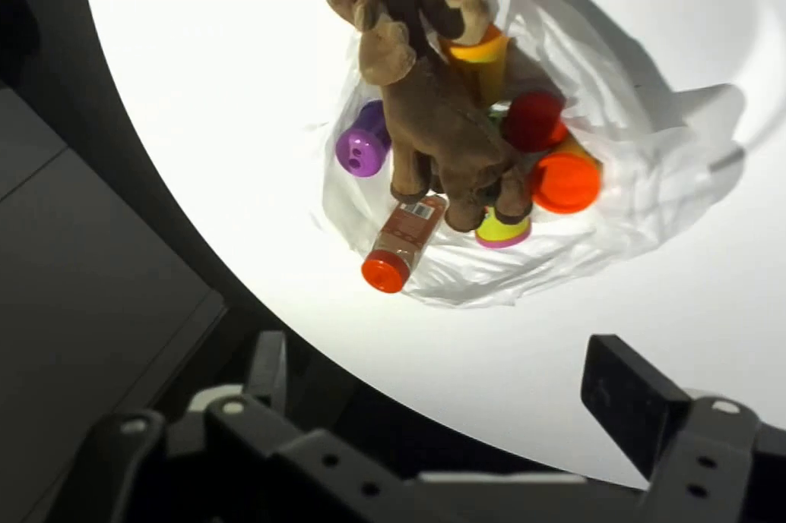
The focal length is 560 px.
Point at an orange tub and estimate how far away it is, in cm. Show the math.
Position in the image: (565, 183)
Endpoints: (541, 206), (591, 156)
Apparent span = sqrt((591 - 541)^2 + (206 - 156)^2) = 71 px
Actual span ≈ 5.2 cm
Depth = focal length * actual span / apparent span = 560 * 5.2 / 71 = 41.0 cm
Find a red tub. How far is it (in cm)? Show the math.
Position in the image: (534, 121)
Endpoints: (527, 91), (538, 151)
Apparent span = sqrt((538 - 527)^2 + (151 - 91)^2) = 61 px
Actual span ≈ 4.5 cm
Depth = focal length * actual span / apparent span = 560 * 4.5 / 61 = 41.3 cm
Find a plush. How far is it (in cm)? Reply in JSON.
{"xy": [439, 113], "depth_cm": 36.0}
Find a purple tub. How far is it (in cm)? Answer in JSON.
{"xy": [363, 146], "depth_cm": 47.2}
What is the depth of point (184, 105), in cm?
64.4
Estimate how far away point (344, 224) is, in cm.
55.1
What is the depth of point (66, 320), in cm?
229.2
